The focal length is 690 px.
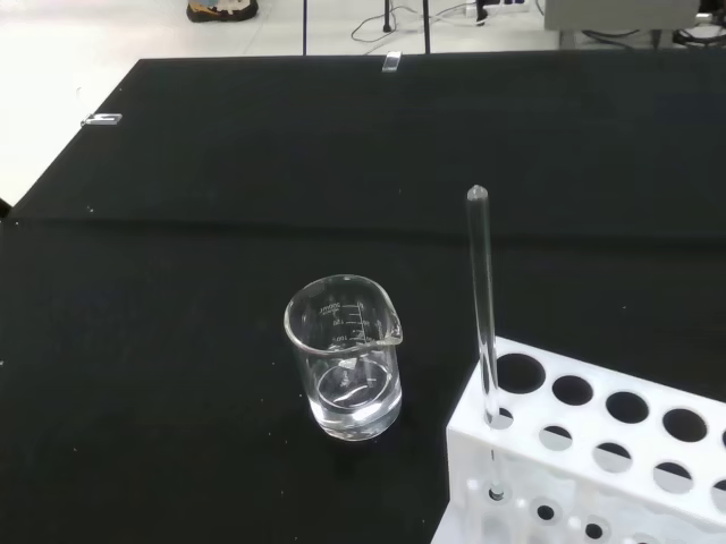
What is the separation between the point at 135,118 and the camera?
32.37 inches

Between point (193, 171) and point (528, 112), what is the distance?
35.8cm

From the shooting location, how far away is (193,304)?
584 mm

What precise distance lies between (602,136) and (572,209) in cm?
11.9

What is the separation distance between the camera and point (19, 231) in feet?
2.248

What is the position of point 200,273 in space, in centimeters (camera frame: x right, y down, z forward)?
(-14.6, 0.0, 61.2)

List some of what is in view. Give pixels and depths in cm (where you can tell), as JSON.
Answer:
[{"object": "rack", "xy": [590, 452], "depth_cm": 35.0}, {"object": "small glass beaker", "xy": [344, 360]}, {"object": "rod", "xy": [483, 306], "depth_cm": 30.1}]

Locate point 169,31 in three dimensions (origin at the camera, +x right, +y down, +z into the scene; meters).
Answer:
(-0.765, -0.944, 2.718)

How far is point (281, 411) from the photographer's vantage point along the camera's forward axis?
0.496m

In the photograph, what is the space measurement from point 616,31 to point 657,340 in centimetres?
189.6

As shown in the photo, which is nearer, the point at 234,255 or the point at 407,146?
the point at 234,255

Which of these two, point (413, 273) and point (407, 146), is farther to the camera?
point (407, 146)

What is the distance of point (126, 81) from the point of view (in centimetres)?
89.2

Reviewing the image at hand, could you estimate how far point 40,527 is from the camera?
45.2cm

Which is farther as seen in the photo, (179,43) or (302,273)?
(179,43)

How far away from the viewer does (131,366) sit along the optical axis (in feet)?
1.779

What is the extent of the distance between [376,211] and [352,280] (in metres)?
0.209

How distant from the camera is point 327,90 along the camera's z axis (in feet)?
2.689
